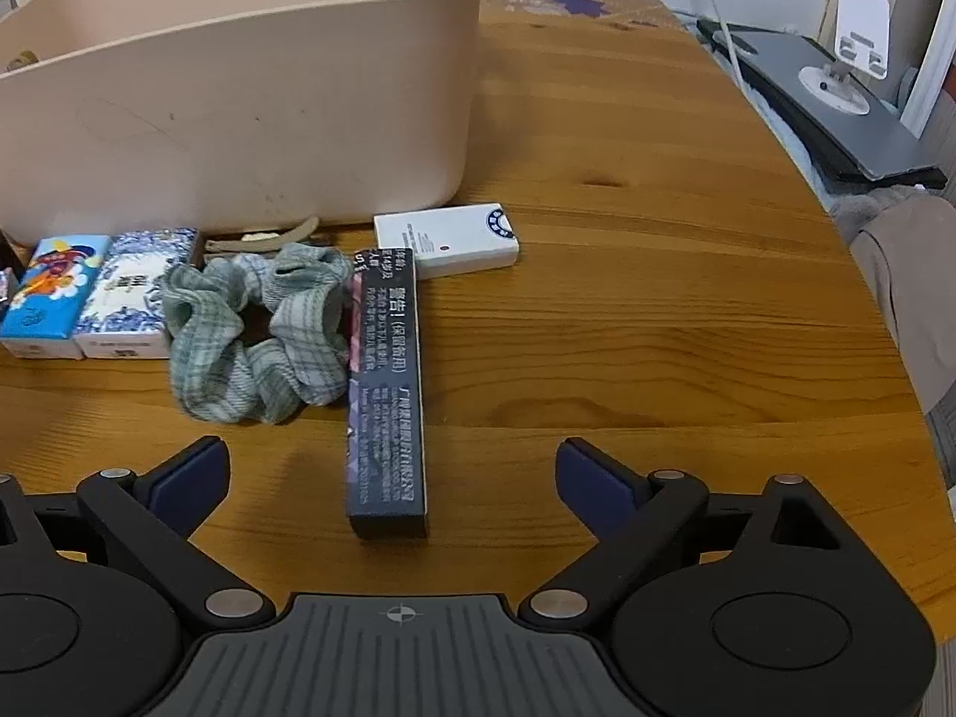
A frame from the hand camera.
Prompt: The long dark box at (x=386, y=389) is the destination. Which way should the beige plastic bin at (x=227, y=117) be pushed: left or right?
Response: right

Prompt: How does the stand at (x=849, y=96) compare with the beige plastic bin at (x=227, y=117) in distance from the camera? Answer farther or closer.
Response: farther

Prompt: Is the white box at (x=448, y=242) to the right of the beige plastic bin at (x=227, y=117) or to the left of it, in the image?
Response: right

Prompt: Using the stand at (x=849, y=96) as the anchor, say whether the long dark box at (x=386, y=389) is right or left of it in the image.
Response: left

